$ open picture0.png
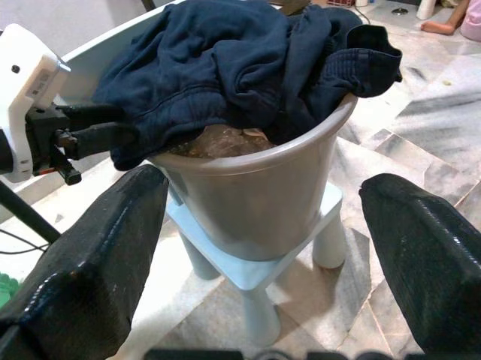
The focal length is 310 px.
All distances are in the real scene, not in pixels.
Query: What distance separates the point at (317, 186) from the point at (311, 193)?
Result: About 1.5 centimeters.
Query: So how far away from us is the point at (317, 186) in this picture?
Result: About 45.8 centimeters.
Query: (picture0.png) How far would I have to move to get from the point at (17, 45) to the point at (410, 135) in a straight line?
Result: About 119.3 centimeters.
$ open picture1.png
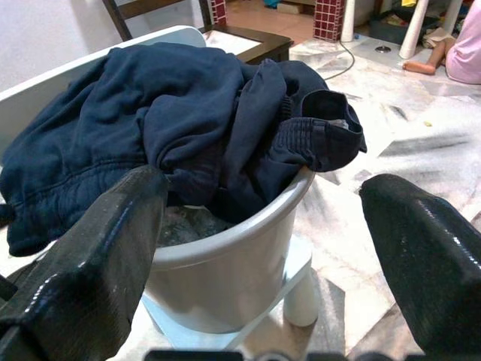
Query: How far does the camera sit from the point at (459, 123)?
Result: About 124.6 centimeters.
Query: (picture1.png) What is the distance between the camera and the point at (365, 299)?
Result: About 79.2 centimeters.
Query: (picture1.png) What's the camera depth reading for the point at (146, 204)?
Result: About 8.1 centimeters.
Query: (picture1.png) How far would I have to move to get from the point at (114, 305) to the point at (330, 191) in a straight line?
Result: About 104.7 centimeters.
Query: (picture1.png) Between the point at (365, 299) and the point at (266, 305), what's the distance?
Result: About 41.9 centimeters.
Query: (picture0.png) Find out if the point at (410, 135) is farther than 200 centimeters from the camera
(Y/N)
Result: N.
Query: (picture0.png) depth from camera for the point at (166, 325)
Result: About 79.7 centimeters.
